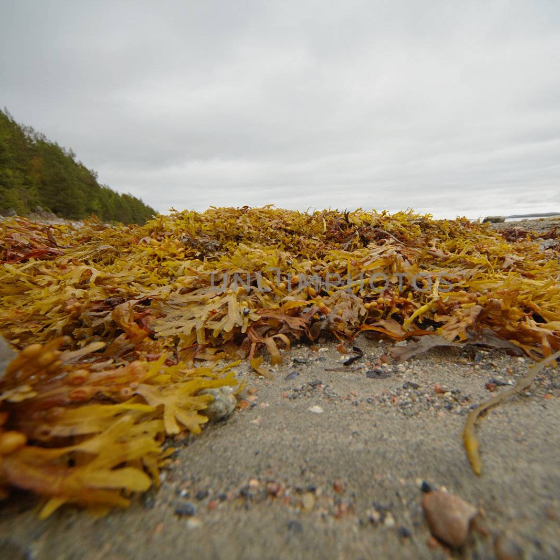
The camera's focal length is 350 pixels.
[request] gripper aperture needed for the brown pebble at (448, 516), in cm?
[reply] 2.9 cm
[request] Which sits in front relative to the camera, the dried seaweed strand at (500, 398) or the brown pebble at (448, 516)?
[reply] The brown pebble
